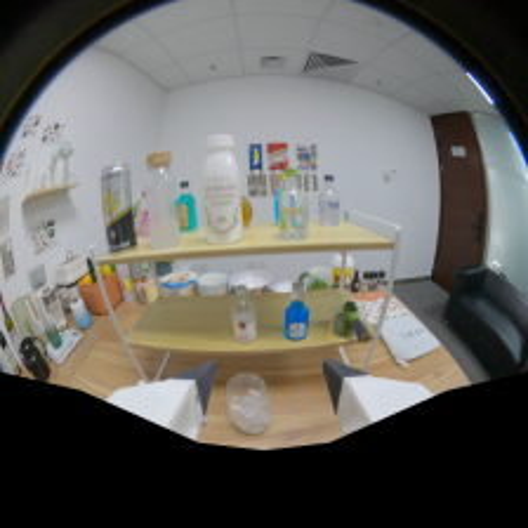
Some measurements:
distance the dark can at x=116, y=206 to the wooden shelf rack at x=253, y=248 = 220 mm.
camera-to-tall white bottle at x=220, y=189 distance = 241 mm.
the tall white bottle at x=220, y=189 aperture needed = 46 mm.
